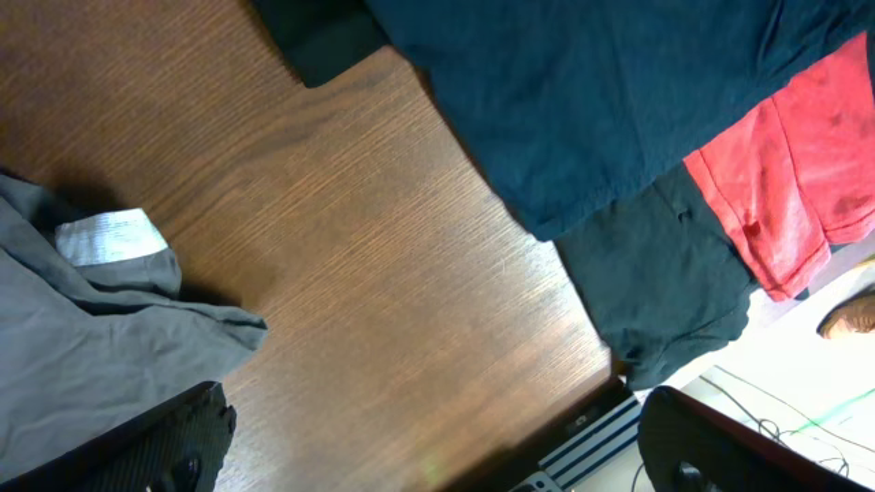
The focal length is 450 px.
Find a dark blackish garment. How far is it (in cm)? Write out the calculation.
Position in the image: (663, 280)
Edge pixels: (592, 319), (728, 239)
Span in the image = √((728 - 592)² + (319 - 239)²) = 158 px
Physical span ≈ 11.9 cm
Distance = focal length · physical span / span in the image = 450 · 11.9 / 158 = 33.9 cm
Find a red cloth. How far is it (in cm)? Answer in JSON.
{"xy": [782, 171], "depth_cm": 31.5}
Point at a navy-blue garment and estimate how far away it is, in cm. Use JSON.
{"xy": [588, 88], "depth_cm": 26.0}
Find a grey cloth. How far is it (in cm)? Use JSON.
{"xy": [107, 346], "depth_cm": 25.5}
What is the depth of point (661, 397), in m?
0.088
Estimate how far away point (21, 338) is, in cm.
24.3
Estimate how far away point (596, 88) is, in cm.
26.0
